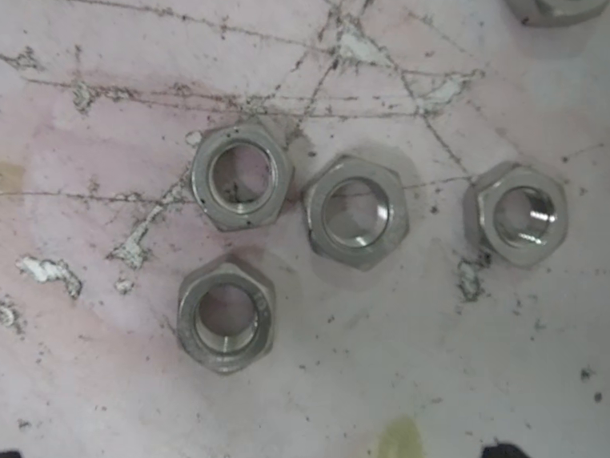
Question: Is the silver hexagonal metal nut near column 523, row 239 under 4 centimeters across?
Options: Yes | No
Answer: Yes

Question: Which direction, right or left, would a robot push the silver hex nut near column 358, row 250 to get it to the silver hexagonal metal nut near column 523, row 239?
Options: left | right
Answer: right

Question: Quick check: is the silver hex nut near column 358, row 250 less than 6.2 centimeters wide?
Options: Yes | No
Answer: Yes

